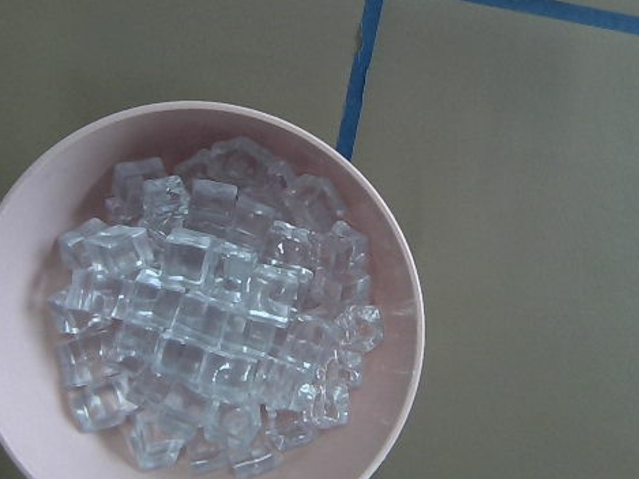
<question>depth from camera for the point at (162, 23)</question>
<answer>Around 360 mm.</answer>
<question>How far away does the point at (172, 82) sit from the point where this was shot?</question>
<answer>Around 364 mm.</answer>
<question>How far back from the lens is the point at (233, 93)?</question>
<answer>Around 363 mm.</answer>
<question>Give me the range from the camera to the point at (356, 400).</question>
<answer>Around 327 mm.</answer>
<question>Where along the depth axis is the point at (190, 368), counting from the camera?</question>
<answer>Around 324 mm.</answer>
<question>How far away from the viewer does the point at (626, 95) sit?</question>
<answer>Around 357 mm.</answer>
